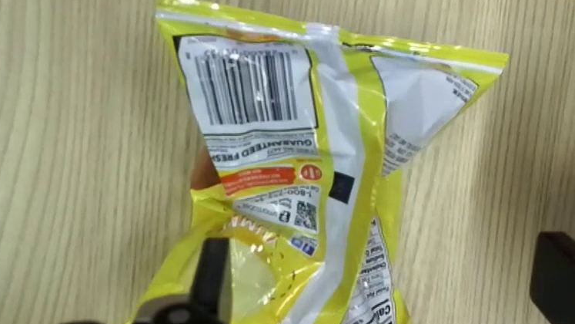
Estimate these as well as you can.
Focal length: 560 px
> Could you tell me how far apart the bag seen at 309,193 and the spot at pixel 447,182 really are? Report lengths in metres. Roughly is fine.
About 0.10 m
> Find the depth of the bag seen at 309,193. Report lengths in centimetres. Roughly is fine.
About 20 cm
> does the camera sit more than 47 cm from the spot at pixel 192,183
No
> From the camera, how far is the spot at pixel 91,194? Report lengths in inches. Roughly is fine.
About 9 in
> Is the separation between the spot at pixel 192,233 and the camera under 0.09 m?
No
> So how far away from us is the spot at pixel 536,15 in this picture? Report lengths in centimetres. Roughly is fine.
About 27 cm
